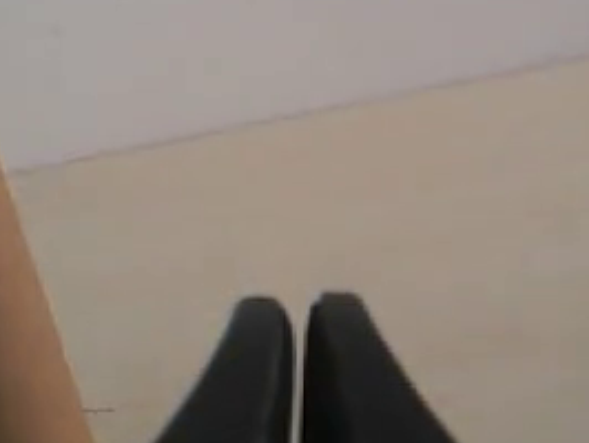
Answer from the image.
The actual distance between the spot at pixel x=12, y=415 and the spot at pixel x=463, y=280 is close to 10.5 in.
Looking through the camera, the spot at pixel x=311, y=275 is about 21.1 in away.
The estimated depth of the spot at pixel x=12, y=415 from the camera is 11.2 in.
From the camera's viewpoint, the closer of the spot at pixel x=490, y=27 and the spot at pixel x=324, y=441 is the spot at pixel x=324, y=441.
